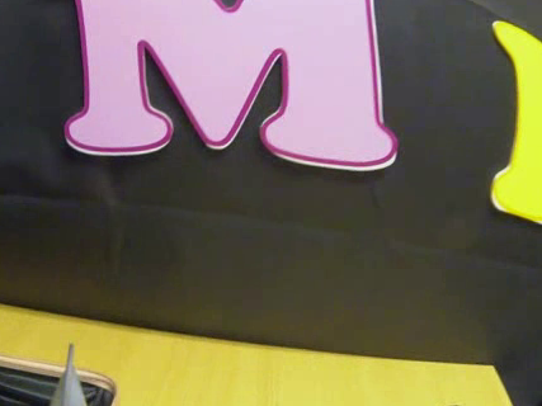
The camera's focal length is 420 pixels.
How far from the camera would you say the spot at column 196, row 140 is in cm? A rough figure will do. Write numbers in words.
forty-four centimetres
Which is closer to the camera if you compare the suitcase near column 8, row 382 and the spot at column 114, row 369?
the suitcase near column 8, row 382
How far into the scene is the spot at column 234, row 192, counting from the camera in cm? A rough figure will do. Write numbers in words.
forty-seven centimetres
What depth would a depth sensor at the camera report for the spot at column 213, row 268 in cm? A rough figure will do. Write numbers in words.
fifty-two centimetres
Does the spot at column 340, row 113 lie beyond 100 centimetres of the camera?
no
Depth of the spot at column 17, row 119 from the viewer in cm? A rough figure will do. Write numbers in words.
forty centimetres
